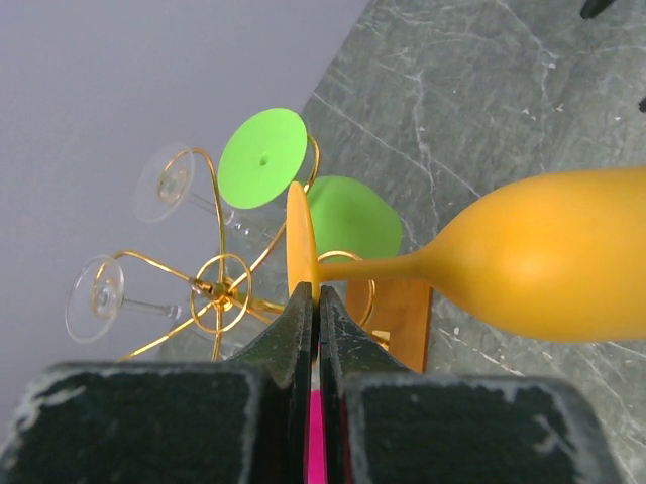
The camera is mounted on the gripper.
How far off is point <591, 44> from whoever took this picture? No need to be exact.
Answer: I'd say 0.53 meters.
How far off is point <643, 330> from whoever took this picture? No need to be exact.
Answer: I'd say 0.16 meters.
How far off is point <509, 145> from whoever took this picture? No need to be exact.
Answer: I'd say 0.54 meters.
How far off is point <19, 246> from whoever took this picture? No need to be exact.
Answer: I'd say 0.51 meters.
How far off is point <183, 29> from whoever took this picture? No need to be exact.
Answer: I'd say 0.54 meters.
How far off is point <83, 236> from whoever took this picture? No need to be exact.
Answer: I'd say 0.56 meters.
